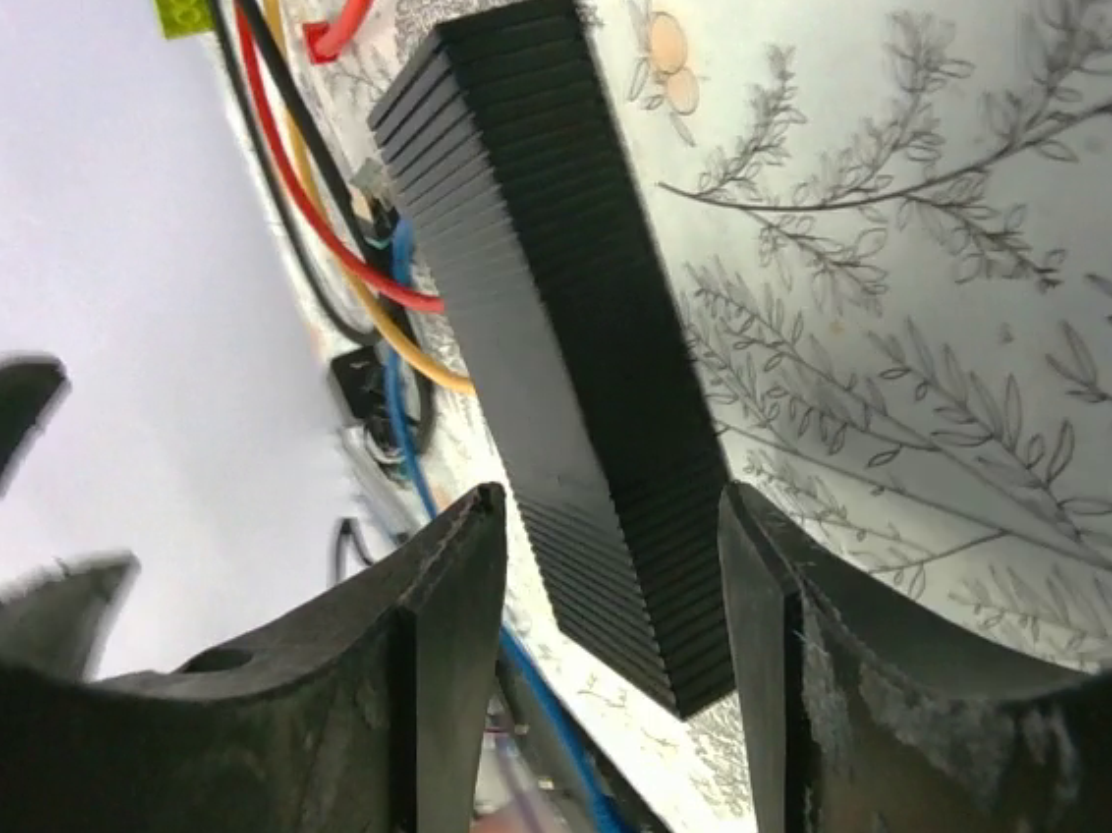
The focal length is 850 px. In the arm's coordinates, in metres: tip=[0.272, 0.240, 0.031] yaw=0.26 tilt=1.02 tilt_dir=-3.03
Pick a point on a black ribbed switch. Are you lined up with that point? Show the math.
Black ribbed switch: pixel (496, 130)
Where the gripper would land if it went straight down: (748, 433)
Error right in the picture ≈ -0.047 m
Error up in the picture ≈ 0.049 m
Picture right, in the arm's axes = (cos(yaw), sin(yaw)) = (cos(0.26), sin(0.26)) = (0.966, 0.257)
Picture up, in the arm's axes = (-sin(yaw), cos(yaw)) = (-0.257, 0.966)
Move = error right × picture right + error up × picture up = -0.047 × (0.966, 0.257) + 0.049 × (-0.257, 0.966) = (-0.058, 0.035) m
New position = tip + move = (0.272, 0.240) + (-0.058, 0.035) = (0.214, 0.275) m
Distance to move = √((-0.058)² + 0.035²) = 0.068 m
Lined up (within 0.02 m)? 0.068 ≥ 0.02, so no
